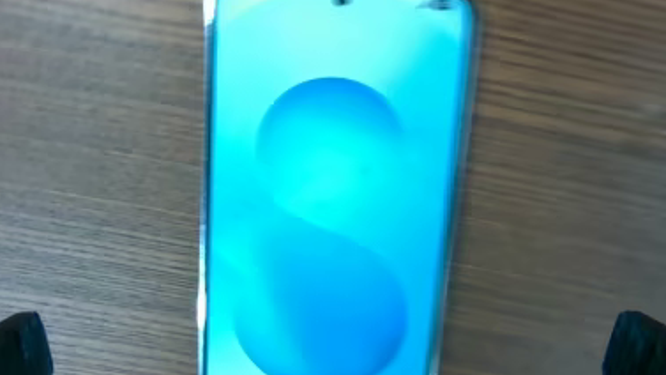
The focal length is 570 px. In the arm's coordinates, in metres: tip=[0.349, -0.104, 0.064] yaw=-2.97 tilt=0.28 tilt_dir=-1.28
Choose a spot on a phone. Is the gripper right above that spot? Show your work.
Phone: at (340, 69)
Going straight down, the gripper lands at: (337, 216)
Offset right in the image ≈ 0.000 m
Offset up in the image ≈ 0.042 m
Image right, in the arm's axes = (cos(yaw), sin(yaw)) = (cos(-2.97), sin(-2.97)) = (-0.985, -0.171)
Image up, in the arm's axes = (-sin(yaw), cos(yaw)) = (0.171, -0.985)
Move = offset right * image right + offset up * image up = 0.000 * (-0.985, -0.171) + 0.042 * (0.171, -0.985) = (0.007, -0.041) m
New position = tip + move = (0.349, -0.104) + (0.007, -0.041) = (0.356, -0.145) m
Length of the move = sqrt(0.007^2 + (-0.041)^2) = 0.042 m
Lined up (within 0.02 m)? 0.042 >= 0.02, so no
